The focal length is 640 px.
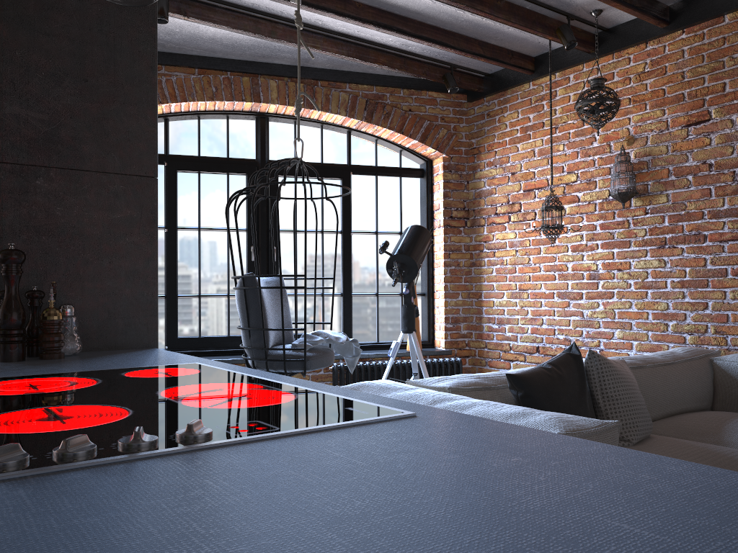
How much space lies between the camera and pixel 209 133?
1640 inches

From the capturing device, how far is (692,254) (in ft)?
12.5

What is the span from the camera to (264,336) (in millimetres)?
3209

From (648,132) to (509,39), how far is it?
3.73ft

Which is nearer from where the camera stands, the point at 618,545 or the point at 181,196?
the point at 618,545

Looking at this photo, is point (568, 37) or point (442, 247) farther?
point (442, 247)

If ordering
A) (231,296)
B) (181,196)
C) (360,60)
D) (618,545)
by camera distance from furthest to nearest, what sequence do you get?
(181,196) > (231,296) > (360,60) > (618,545)

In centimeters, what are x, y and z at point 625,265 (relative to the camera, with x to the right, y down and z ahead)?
(168, -10, 417)

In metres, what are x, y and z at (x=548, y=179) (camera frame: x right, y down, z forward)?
(1.31, -0.74, 4.69)

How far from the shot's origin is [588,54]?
4.35 meters

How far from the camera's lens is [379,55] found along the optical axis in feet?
14.9

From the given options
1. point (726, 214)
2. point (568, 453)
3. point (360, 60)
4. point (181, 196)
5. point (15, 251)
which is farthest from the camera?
point (181, 196)

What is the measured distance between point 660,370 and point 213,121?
41.8 m

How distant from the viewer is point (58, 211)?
173cm

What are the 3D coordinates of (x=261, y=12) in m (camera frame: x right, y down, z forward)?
(-0.66, -1.65, 3.92)

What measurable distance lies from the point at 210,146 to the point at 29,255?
138 feet

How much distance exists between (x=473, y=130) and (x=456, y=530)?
16.9 ft

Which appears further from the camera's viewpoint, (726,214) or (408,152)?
(408,152)

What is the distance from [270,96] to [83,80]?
10.3 ft

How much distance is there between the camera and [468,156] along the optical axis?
5.86 meters

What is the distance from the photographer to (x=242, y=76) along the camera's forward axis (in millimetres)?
4736

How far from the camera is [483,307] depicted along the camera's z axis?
5201 millimetres

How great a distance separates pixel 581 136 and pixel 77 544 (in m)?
4.53
